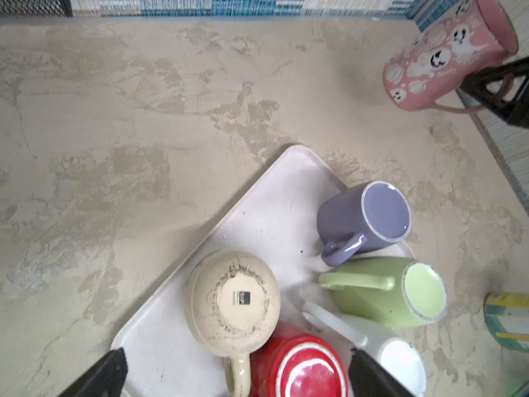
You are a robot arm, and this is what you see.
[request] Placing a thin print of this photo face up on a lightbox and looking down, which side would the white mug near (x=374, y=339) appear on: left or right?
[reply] right
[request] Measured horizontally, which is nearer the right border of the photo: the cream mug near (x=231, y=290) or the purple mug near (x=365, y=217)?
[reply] the purple mug
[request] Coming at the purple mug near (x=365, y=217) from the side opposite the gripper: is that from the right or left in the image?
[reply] right
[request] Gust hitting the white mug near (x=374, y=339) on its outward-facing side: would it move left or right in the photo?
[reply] left
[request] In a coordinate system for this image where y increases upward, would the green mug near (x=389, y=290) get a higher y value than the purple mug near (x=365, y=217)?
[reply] no
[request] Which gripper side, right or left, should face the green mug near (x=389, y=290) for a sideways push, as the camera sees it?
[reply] right
